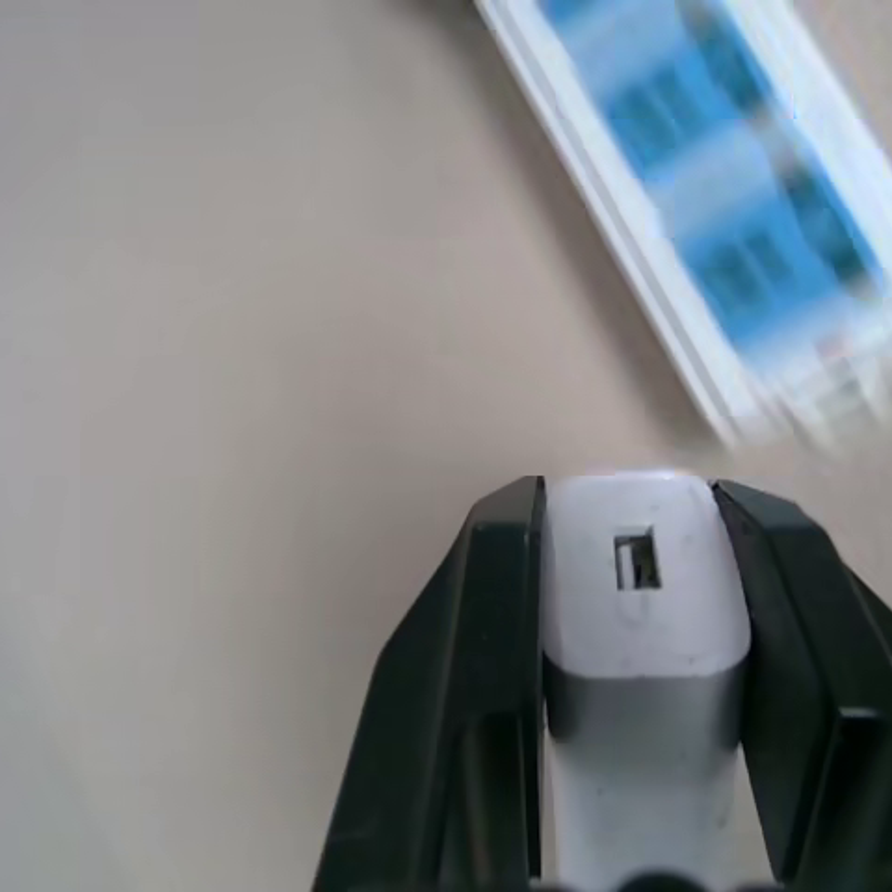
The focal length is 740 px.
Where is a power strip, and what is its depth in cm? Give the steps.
Position in the image: (798, 287)
Edges: (612, 246), (856, 111)
Apparent size = sqrt((856 - 612)^2 + (246 - 111)^2) = 279 px
Physical size ≈ 5.6 cm
Depth = focal length * physical size / apparent size = 740 * 5.6 / 279 = 14.9 cm
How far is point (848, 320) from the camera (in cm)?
14.9
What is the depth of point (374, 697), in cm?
6.3
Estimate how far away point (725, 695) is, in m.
0.07
